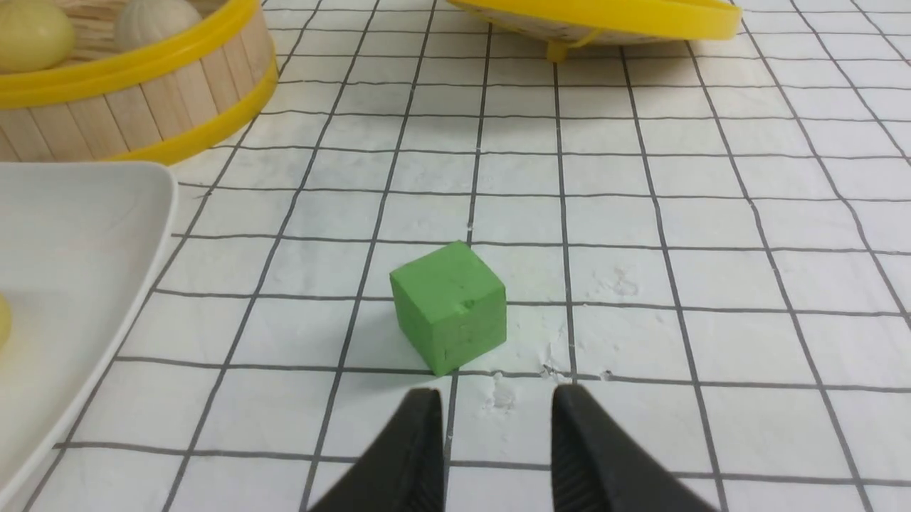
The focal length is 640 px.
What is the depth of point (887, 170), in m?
0.331
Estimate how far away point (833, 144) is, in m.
0.349
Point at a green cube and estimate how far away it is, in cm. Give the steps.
Pixel: (450, 306)
Opposite edges: (423, 256), (479, 355)
Size in pixels = √((479 - 423)² + (355 - 256)²) = 114 px
Actual size ≈ 4.4 cm
Depth = focal length × actual size / size in pixels = 640 × 4.4 / 114 = 24.7 cm
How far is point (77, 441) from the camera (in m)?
0.233
